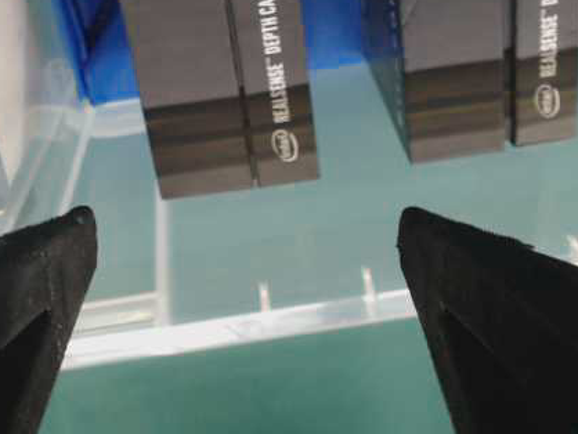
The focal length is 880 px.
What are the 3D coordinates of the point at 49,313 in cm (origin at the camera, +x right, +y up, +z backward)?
(-3.9, -1.6, -14.2)

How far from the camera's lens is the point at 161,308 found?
0.853ft

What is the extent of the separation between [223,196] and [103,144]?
75 millimetres

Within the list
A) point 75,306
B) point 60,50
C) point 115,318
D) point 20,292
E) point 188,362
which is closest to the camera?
point 20,292

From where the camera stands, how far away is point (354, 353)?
1.563ft

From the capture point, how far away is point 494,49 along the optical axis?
10.65 inches

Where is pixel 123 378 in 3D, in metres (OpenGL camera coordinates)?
(-0.089, -0.087, -0.474)

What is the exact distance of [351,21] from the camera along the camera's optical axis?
1.181 ft

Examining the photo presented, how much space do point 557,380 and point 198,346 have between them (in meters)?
0.168

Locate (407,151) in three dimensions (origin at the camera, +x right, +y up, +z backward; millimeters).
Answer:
(39, 22, -292)

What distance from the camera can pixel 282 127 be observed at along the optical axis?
0.280 m

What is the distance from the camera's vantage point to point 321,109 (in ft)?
1.153

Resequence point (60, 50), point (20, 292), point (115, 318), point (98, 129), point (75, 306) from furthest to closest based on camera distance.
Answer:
point (98, 129)
point (60, 50)
point (115, 318)
point (75, 306)
point (20, 292)

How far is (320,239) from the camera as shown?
281 millimetres

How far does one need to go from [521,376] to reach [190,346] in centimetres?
15.8

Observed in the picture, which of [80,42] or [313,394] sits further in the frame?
[313,394]

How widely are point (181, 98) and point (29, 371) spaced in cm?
15.1

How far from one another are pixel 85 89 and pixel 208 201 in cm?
8.6

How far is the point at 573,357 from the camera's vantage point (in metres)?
0.095

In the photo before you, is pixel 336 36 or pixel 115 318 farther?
pixel 336 36

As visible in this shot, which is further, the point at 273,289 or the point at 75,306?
the point at 273,289

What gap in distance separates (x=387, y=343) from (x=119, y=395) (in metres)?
0.149

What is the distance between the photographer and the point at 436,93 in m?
0.278
